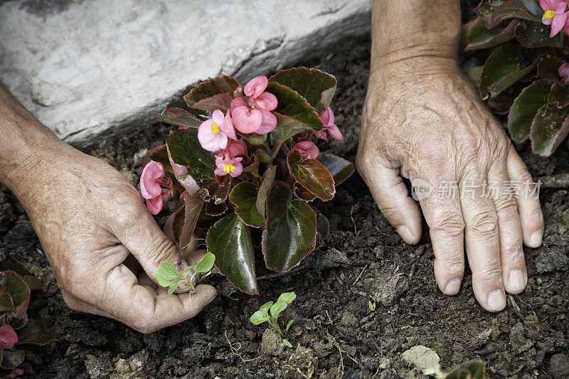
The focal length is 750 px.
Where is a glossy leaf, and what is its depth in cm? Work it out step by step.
Position in the image: (286, 229)
Edge pixels: (286, 185), (286, 270)
Size in the image = 270 - 185 = 85 px
Actual size ~ 6.3 cm
Depth = focal length * actual size / size in the image = 750 * 6.3 / 85 = 55.6 cm
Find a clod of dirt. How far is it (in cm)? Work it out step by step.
Position in the image: (421, 357)
Edge pixels: (401, 354), (439, 359)
Size in the image = sqrt((439 - 401)**2 + (359 - 354)**2) = 38 px
Actual size ~ 2.9 cm
Depth = focal length * actual size / size in the image = 750 * 2.9 / 38 = 57.2 cm
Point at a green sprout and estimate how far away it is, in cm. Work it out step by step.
Position in the image: (178, 279)
Edge pixels: (158, 282), (215, 262)
Size in the image = sqrt((215 - 158)**2 + (282 - 262)**2) = 60 px
Actual size ~ 4.4 cm
Depth = focal length * actual size / size in the image = 750 * 4.4 / 60 = 55.0 cm
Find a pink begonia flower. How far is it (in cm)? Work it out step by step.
Position in the image: (155, 186)
Edge pixels: (153, 161), (157, 213)
Size in the image = sqrt((157 - 153)**2 + (213 - 161)**2) = 52 px
Actual size ~ 3.9 cm
Depth = focal length * actual size / size in the image = 750 * 3.9 / 52 = 56.2 cm
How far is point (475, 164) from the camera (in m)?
0.634
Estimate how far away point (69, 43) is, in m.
0.722
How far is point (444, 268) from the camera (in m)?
0.616
